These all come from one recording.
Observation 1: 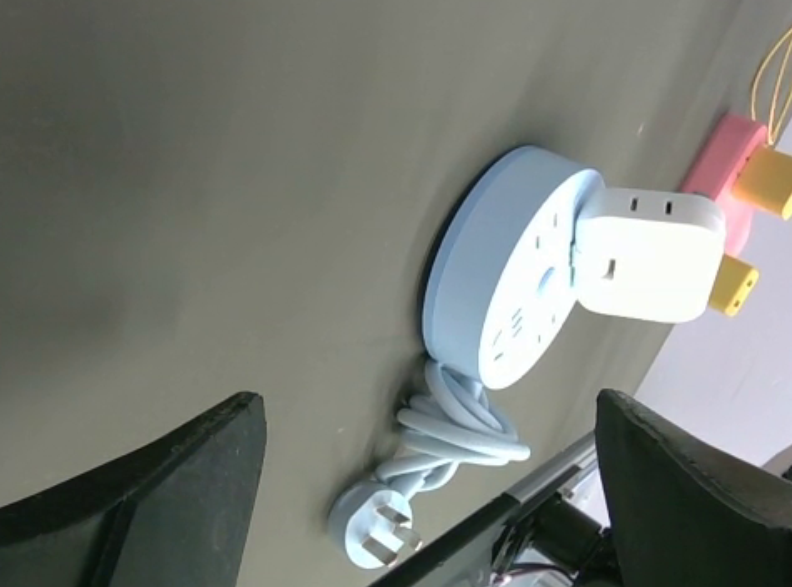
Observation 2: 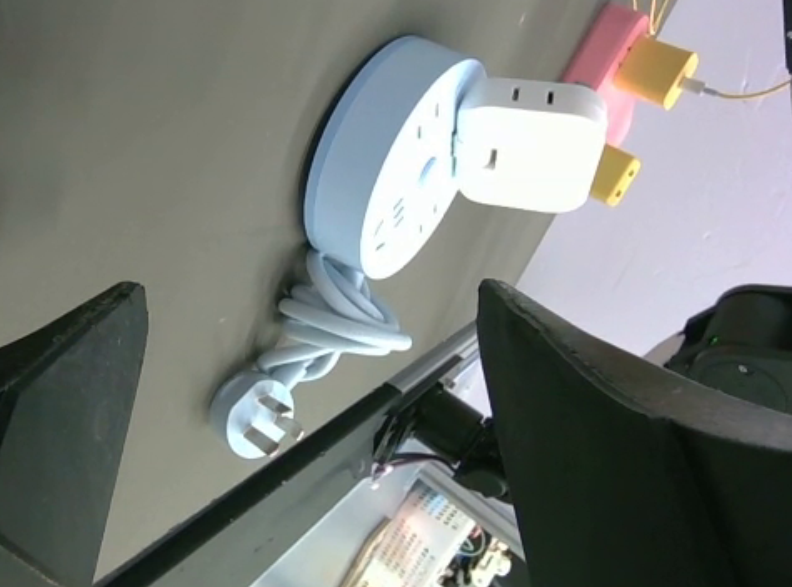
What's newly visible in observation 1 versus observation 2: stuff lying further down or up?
up
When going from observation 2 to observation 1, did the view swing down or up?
up
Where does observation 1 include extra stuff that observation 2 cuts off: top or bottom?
top
